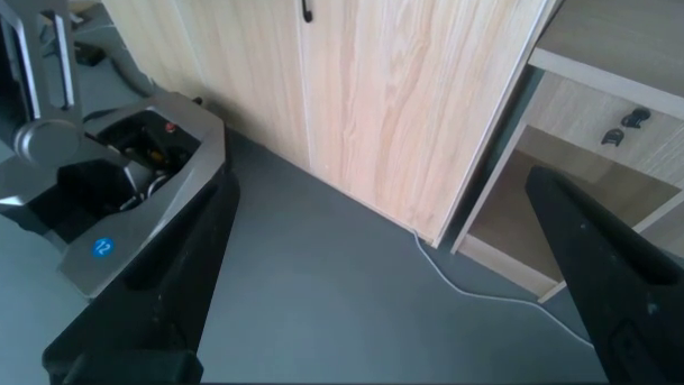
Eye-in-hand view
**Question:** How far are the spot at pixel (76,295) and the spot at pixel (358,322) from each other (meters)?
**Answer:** 0.739 meters

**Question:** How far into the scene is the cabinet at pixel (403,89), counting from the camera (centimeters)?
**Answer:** 72.6 centimeters

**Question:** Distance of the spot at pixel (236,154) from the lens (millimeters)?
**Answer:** 1253 millimeters

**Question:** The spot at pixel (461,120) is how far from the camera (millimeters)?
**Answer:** 702 millimeters

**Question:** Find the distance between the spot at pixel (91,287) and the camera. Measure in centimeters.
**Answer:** 80.3 centimeters

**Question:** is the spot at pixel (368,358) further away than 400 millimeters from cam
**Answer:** yep

